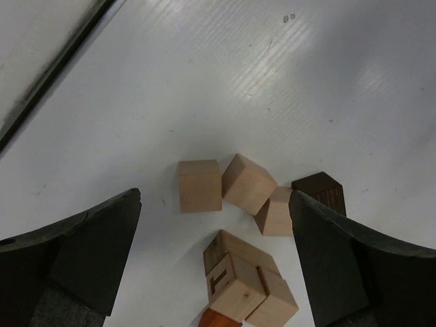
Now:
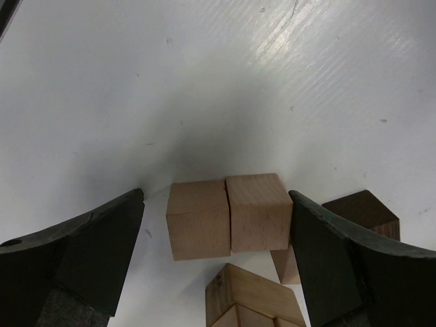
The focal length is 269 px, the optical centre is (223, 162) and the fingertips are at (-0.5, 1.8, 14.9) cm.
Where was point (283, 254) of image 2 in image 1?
[263, 213]
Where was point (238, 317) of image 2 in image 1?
[231, 259]
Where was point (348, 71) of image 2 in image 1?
[305, 86]
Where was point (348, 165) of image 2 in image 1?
[309, 152]
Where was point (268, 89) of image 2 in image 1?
[253, 96]
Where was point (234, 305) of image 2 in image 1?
[227, 253]
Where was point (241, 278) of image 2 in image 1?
[232, 240]
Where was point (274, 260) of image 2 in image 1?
[257, 221]
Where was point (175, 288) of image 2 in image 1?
[179, 253]
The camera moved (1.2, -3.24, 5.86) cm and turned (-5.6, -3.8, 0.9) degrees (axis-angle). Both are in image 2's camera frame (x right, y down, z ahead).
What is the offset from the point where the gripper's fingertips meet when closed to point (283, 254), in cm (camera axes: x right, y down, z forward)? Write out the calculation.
Match in image 1: (263, 213)
Lens distortion: small
Corrected for the turn = (263, 213) rotated by (5.6, 3.8, -0.9) degrees = (281, 186)
Parallax in y = 186 - 254 = -68 px
Pixels from centre = 186 - 162 = 24 px
Depth = (focal length * move down - pixels from centre * move ahead) / parallax = (269 * (-3.24) - 24 * 5.86) / (-68) = (-871.56 - 140.64) / (-68) = -1012.2 / (-68) = 14.9 cm
Right of the camera = (x - centre x) * depth / focal length = (283 - 223) * 14.9 / 269 = 3.3 cm
Down from the camera = (y - centre y) * depth / focal length = (254 - 162) * 14.9 / 269 = 5.1 cm
From the fingertips = (right, down, depth) - fingertips = (3.3, 5.1, 14.9) - (-0.5, 1.8, 14.9) = (3.8, 3.3, 0.0) cm
Between the fingers? no
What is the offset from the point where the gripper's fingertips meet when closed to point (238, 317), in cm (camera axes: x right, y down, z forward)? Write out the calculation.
Match in image 1: (231, 259)
Lens distortion: small
Corrected for the turn = (231, 259) rotated by (5.6, 3.8, -0.9) degrees = (250, 230)
Parallax in y = 230 - 317 = -87 px
Pixels from centre = 230 - 162 = 68 px
Depth = (focal length * move down - pixels from centre * move ahead) / parallax = (269 * (-3.24) - 68 * 5.86) / (-87) = (-871.56 - 398.48) / (-87) = -1270.04 / (-87) = 14.6 cm
Right of the camera = (x - centre x) * depth / focal length = (238 - 223) * 14.6 / 269 = 0.8 cm
Down from the camera = (y - centre y) * depth / focal length = (317 - 162) * 14.6 / 269 = 8.4 cm
From the fingertips = (right, down, depth) - fingertips = (0.8, 8.4, 14.6) - (-0.5, 1.8, 14.9) = (1.3, 6.6, -0.3) cm
Between the fingers? no
